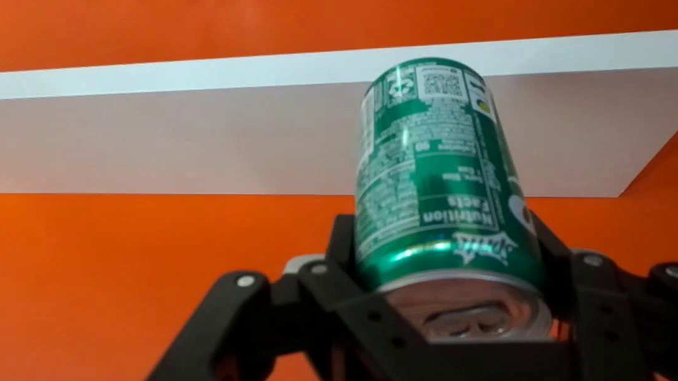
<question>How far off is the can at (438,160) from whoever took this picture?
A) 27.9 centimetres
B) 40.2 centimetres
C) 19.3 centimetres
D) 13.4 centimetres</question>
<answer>D) 13.4 centimetres</answer>
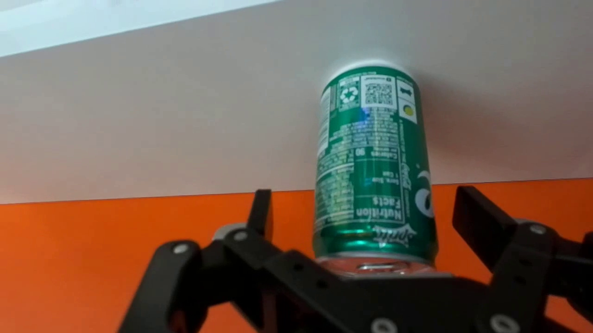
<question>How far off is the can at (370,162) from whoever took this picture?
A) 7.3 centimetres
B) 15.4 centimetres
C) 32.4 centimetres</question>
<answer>B) 15.4 centimetres</answer>
